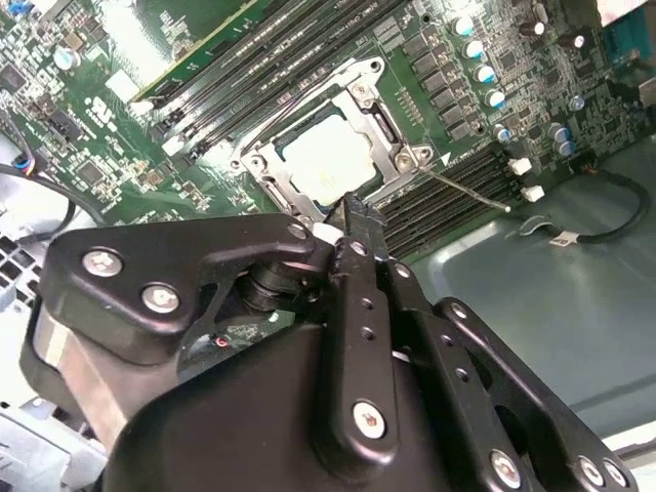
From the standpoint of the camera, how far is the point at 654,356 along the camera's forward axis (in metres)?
0.149

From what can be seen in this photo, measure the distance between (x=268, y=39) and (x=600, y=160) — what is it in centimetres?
19.9

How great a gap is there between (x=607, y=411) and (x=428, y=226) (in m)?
0.137

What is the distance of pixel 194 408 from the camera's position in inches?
2.26

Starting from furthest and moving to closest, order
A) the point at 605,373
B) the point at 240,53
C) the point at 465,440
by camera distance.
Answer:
the point at 240,53 > the point at 605,373 > the point at 465,440

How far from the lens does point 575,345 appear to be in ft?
0.553

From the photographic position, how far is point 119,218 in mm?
252

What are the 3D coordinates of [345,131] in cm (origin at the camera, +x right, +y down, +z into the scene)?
(1.1, -6.0, 21.8)

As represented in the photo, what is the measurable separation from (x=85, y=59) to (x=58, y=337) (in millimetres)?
193

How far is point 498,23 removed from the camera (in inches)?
7.82

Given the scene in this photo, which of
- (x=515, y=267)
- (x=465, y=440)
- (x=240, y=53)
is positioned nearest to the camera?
(x=465, y=440)

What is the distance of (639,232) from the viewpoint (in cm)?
19.0

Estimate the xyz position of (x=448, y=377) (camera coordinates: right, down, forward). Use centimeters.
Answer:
(2.4, 2.6, 8.0)

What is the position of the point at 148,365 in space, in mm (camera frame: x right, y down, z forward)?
(-30, 20, 68)

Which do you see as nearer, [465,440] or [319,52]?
[465,440]

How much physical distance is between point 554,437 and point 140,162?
0.759 feet

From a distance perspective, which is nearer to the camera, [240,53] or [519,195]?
[240,53]

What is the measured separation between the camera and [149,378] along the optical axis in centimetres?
6.7

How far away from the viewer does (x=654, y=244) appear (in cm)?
18.0

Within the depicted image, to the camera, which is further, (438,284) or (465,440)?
(438,284)

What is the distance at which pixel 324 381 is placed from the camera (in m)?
0.069

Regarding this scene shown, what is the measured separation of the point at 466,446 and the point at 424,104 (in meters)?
0.189
